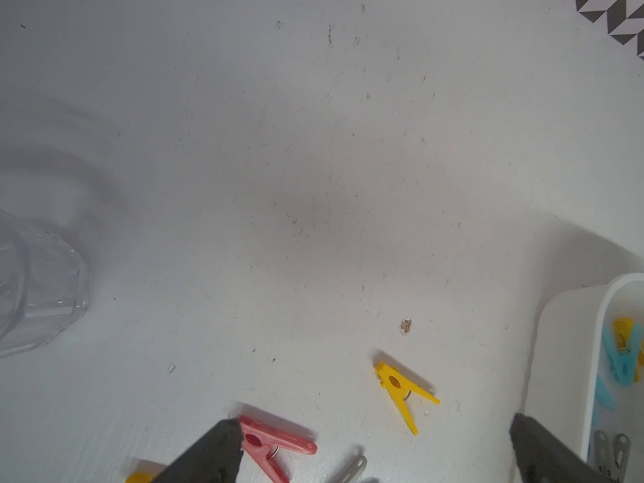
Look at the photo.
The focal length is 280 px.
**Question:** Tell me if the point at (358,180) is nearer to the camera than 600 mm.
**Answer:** Yes.

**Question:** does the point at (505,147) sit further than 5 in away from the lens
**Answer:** Yes.

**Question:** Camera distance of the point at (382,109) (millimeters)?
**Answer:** About 252 mm from the camera.

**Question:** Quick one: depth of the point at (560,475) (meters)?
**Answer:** 0.060 m or so.

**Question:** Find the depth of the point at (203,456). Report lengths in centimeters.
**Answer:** Depth: 7.3 cm.

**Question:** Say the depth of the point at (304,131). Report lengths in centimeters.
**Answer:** I'd estimate 23.5 cm.

